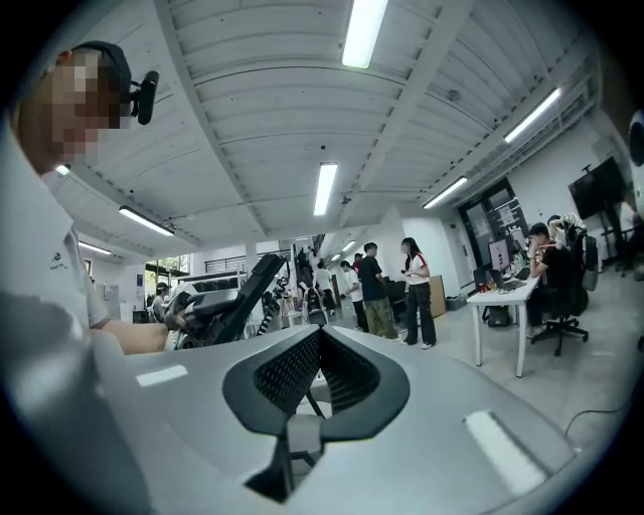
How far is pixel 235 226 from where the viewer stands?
335.5 centimetres

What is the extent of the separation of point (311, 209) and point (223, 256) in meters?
3.638

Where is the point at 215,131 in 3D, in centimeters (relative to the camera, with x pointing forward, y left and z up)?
(116.0, 114.7, 129.7)

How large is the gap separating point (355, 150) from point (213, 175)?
6.690ft

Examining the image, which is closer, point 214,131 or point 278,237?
point 214,131

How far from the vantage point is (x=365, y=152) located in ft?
6.325

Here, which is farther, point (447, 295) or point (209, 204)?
point (447, 295)

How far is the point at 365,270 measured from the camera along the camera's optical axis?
250.5 centimetres

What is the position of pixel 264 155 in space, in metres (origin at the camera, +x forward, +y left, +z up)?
(1.692, 0.759, 1.250)

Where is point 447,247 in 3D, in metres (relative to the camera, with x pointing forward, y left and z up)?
(3.476, -3.386, 0.121)

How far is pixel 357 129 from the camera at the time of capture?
1530mm

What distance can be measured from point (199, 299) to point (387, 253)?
437.7 cm

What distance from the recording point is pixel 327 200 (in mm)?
2290

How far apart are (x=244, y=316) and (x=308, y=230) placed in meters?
3.917

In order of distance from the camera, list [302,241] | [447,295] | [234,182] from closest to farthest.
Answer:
1. [234,182]
2. [447,295]
3. [302,241]

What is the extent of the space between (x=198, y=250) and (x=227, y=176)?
10.463 ft

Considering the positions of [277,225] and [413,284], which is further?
[277,225]

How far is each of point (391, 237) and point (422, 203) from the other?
1286 mm

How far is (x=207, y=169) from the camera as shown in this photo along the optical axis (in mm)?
1611

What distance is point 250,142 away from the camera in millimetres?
1445

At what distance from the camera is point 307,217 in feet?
12.191

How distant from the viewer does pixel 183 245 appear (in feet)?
10.909

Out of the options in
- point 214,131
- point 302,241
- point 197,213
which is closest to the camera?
point 214,131
